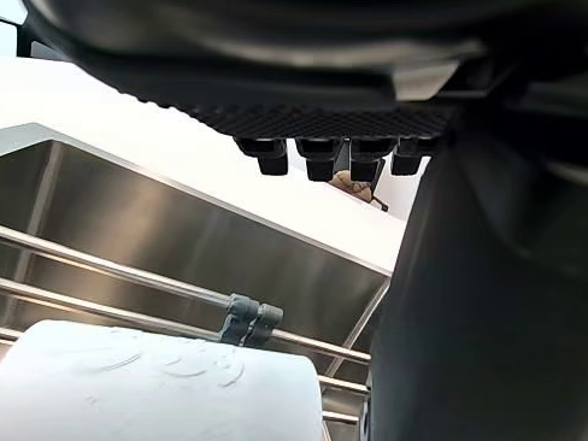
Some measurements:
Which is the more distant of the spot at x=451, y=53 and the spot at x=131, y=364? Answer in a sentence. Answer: That's the spot at x=131, y=364.
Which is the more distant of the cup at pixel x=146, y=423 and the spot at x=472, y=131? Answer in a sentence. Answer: That's the cup at pixel x=146, y=423.
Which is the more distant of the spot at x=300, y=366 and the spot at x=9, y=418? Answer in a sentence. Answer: That's the spot at x=300, y=366.
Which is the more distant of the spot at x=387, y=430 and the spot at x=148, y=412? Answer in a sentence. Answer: That's the spot at x=148, y=412.
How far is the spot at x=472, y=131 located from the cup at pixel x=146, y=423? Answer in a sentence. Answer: That's roughly 14.1 centimeters.
